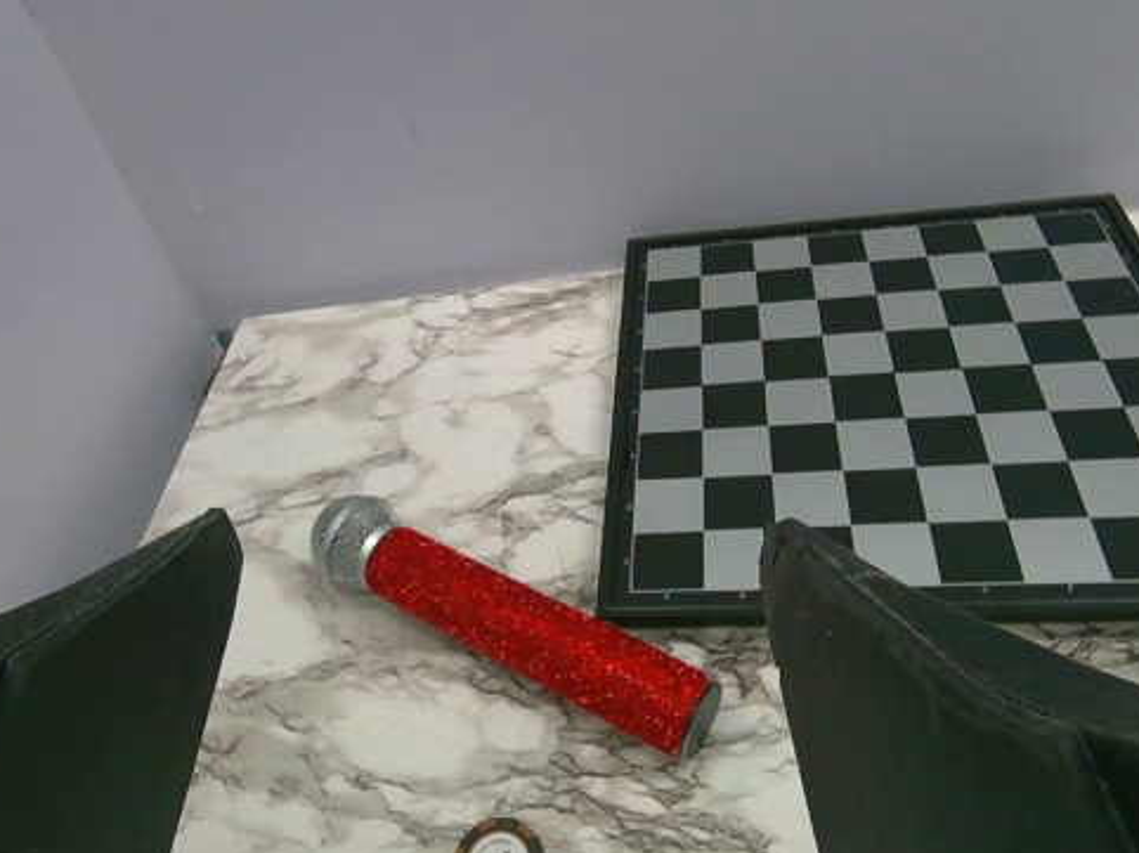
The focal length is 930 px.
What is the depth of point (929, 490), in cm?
45.6
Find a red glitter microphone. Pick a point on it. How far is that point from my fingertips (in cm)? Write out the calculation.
Where the fingertips would meet: pixel (496, 541), depth ≈ 14.9 cm
Red glitter microphone: pixel (580, 655), depth ≈ 41.2 cm
Ahead = object depth − fingertip depth = 41.2 − 14.9 = 26.3 cm
Right of the fingertips ≈ 2.6 cm
Down from the fingertips ≈ 8.4 cm
Straight-line distance = √(ahead² + right² + down²) = √(26.3² + 2.6² + 8.4²) = 27.7 cm
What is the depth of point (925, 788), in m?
0.088
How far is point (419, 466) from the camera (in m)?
0.569
